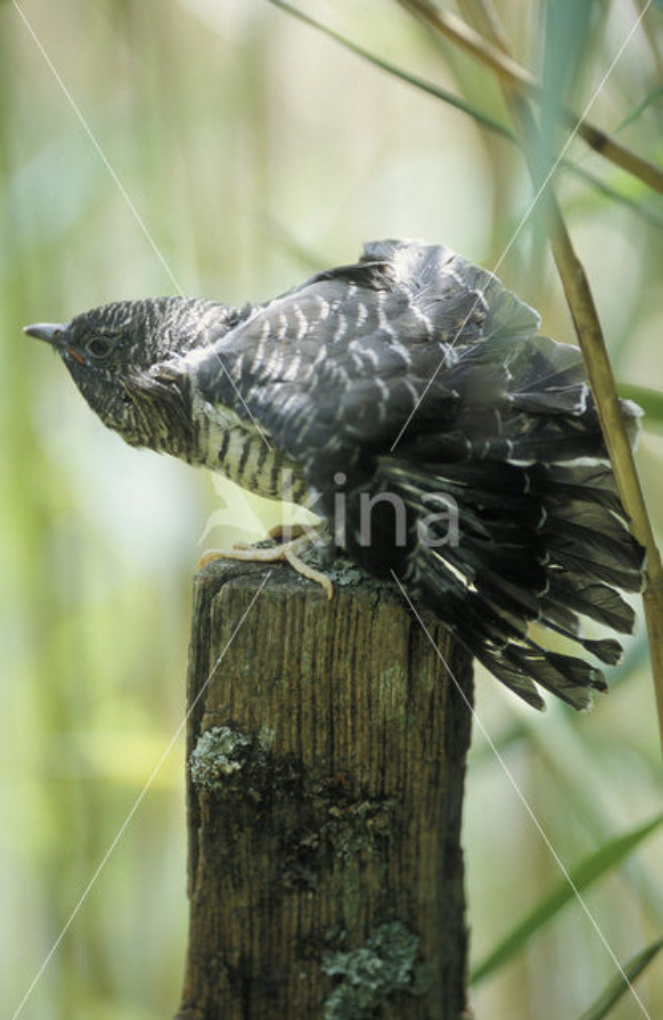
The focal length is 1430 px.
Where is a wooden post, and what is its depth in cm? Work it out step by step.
Location: (324, 802)
Edges: (308, 582), (337, 1019)
Span in the image = √((337 − 308)² + (1019 − 582)²) = 438 px
Real span ≈ 14.3 cm
Distance = focal length × real span ÷ span in the image = 1430 × 14.3 ÷ 438 = 46.7 cm
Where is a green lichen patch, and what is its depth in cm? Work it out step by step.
Location: (372, 972)
Edges: (324, 1016), (413, 934)
Span in the image = √((413 − 324)² + (1016 − 934)²) = 121 px
Real span ≈ 3.9 cm
Distance = focal length × real span ÷ span in the image = 1430 × 3.9 ÷ 121 = 46.1 cm
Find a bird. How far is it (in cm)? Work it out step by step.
Location: (397, 440)
Edges: (115, 302), (641, 579)
Span in the image = √((641 − 115)² + (579 − 302)²) = 594 px
Real span ≈ 19.8 cm
Distance = focal length × real span ÷ span in the image = 1430 × 19.8 ÷ 594 = 47.7 cm
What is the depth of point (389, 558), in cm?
45.8
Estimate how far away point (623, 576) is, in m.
0.474
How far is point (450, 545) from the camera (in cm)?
46.6
